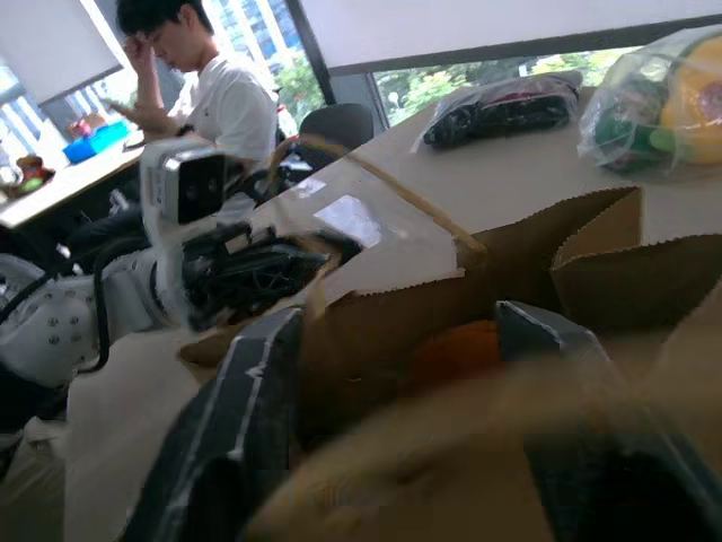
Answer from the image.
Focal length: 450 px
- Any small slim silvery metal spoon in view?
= No.
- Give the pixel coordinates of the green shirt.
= Not visible.
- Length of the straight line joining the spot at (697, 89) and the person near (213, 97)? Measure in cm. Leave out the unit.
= 99.7
